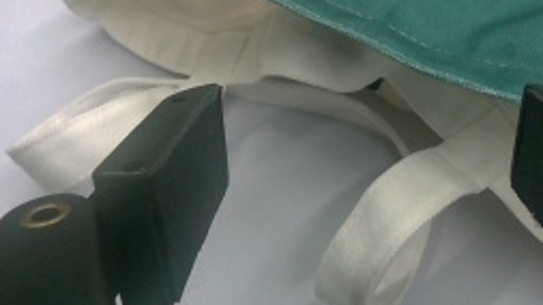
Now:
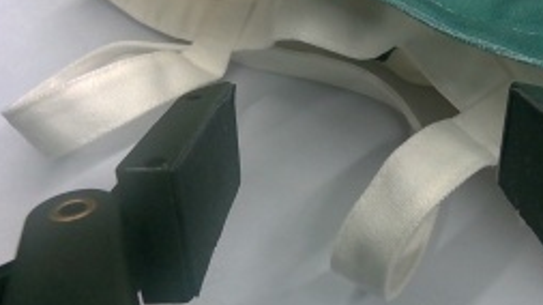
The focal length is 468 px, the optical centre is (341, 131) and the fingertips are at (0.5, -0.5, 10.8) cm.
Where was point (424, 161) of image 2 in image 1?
[403, 190]
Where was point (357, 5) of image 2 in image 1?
[337, 41]
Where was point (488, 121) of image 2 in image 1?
[471, 149]
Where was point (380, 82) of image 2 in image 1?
[370, 112]
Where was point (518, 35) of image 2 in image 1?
[487, 67]
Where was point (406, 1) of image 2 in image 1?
[378, 38]
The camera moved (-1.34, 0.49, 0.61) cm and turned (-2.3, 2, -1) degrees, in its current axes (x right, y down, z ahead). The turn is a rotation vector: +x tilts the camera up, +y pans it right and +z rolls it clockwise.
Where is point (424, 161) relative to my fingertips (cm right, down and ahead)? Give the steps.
Same point in image 1: (403, 190)
Lens distortion: small
Without the rotation = (403, 190) rotated by (2.3, -2, 1) degrees = (385, 172)
Disparity in x = 385 - 424 = -39 px
Pixels from centre = 385 - 341 = 44 px
Depth = (focal length * move right - pixels from centre * move ahead) / disparity = (468 * (-1.34) - 44 * 0.61) / (-39) = (-627.12 - 26.84) / (-39) = -653.96 / (-39) = 16.8 cm
Right of the camera = (x - centre x) * depth / focal length = (424 - 341) * 16.8 / 468 = 3.0 cm
Down from the camera = (y - centre y) * depth / focal length = (161 - 131) * 16.8 / 468 = 1.1 cm
Offset = (right, down, depth) - fingertips = (3.0, 1.1, 16.8) - (0.5, -0.5, 10.8) = (2.5, 1.6, 6.0) cm
Between the fingers? no
